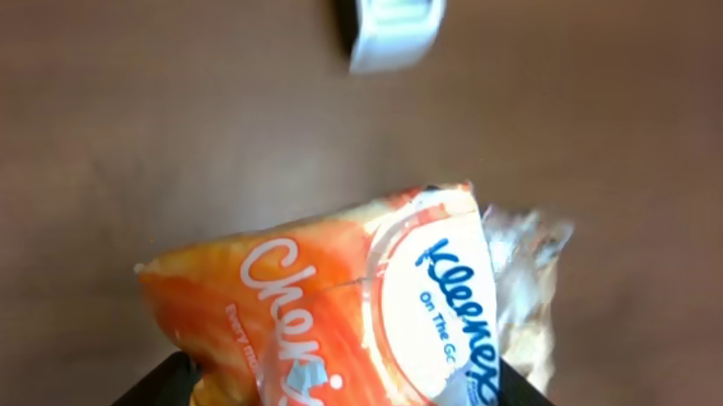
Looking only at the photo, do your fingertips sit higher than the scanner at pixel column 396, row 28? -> No.
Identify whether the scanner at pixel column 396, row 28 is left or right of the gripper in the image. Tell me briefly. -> For the scanner at pixel column 396, row 28, it's right.
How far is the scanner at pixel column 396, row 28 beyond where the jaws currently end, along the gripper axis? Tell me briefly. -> The scanner at pixel column 396, row 28 is 0.360 m ahead.
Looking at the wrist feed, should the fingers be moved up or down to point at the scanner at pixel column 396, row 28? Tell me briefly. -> It's up.
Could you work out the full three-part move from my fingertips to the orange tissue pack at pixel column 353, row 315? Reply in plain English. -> 0.007 m right, 0.028 m up and 0.014 m back to reach the orange tissue pack at pixel column 353, row 315.
